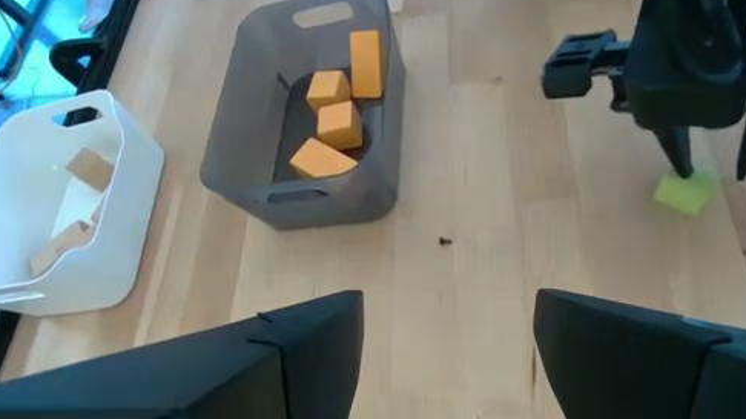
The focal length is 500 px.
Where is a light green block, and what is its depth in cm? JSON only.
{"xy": [682, 195], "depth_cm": 34.7}
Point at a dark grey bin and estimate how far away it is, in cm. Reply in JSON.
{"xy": [263, 128], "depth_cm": 46.0}
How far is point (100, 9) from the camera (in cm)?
67.9
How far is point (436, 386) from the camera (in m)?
0.332
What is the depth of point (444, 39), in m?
0.486
